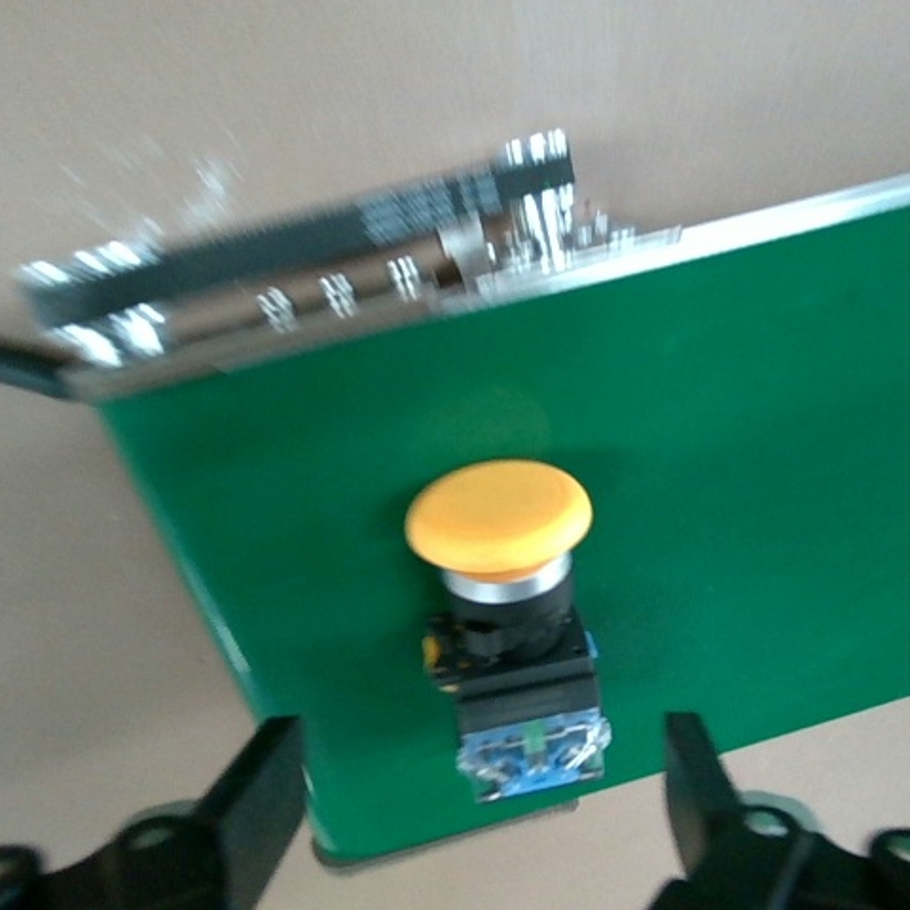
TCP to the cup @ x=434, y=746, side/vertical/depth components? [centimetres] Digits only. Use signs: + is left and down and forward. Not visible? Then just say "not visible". not visible
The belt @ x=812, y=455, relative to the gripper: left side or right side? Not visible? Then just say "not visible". right
